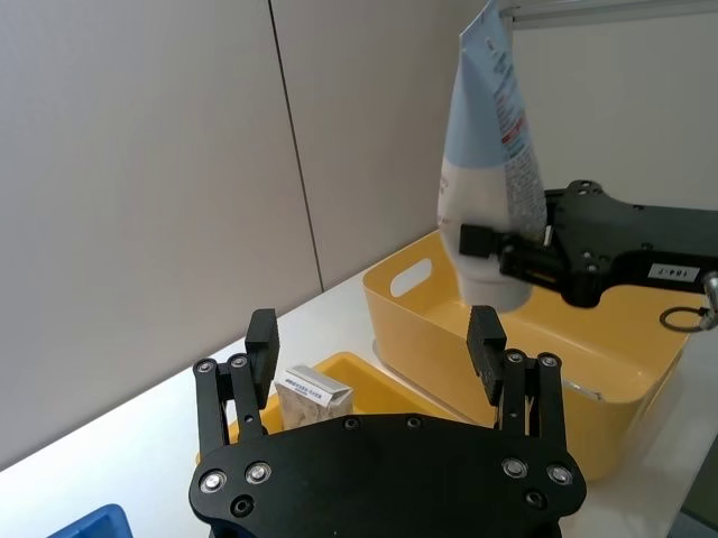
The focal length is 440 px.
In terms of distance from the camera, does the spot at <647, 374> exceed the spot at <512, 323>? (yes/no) No
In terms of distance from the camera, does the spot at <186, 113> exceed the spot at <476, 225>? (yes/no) Yes
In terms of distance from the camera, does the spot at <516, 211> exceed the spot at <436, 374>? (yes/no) No
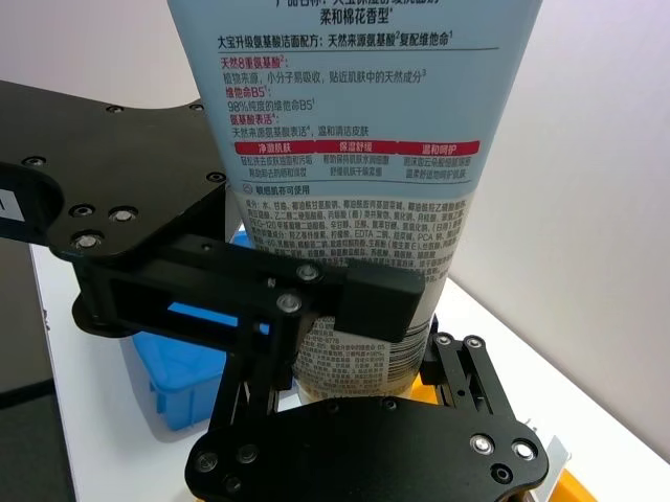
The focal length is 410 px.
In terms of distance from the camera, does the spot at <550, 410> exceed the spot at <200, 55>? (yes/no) Yes
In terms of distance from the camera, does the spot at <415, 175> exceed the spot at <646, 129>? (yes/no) No
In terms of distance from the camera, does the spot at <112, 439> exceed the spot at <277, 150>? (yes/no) Yes
